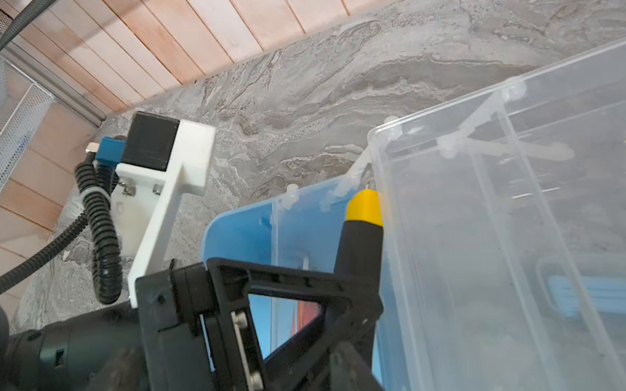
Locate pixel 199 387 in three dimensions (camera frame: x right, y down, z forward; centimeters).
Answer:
(-4.0, 6.1, 12.6)

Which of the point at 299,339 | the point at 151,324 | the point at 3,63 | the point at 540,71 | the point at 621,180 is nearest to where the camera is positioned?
the point at 151,324

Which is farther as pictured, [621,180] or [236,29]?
[236,29]

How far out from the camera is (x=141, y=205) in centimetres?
17.4

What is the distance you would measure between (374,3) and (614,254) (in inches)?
14.39

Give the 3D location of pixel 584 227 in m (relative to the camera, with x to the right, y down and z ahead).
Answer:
(0.166, 0.017, 0.284)

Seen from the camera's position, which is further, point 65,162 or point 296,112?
point 65,162

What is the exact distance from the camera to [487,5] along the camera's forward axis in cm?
39.5

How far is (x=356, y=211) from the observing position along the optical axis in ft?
0.72

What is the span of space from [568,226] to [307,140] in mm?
232

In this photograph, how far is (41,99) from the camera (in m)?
0.59

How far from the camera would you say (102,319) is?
14.6 centimetres

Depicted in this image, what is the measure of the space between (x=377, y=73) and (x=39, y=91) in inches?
23.72

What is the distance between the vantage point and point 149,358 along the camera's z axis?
0.12 m

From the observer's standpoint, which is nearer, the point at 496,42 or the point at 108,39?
the point at 496,42

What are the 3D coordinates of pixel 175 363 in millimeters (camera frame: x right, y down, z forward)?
(-48, 54, 125)

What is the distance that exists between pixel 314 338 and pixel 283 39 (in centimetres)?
49.0

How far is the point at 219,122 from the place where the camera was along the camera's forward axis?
0.53 meters

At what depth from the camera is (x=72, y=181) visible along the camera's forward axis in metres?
0.75

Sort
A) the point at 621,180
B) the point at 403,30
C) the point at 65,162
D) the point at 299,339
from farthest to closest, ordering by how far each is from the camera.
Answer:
1. the point at 65,162
2. the point at 403,30
3. the point at 621,180
4. the point at 299,339

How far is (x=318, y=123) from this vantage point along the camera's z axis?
1.413ft

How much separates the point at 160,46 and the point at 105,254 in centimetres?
56.5

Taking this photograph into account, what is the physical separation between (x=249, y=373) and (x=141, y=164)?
10.1cm
